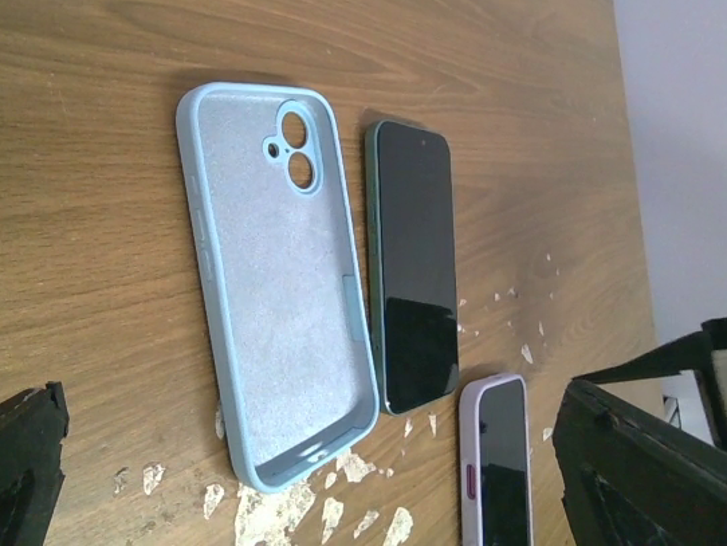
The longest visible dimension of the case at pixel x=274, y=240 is 15.0 centimetres.
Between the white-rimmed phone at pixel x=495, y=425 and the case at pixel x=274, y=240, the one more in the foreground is the case.
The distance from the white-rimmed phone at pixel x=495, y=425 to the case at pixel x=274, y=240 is 20.2 centimetres.
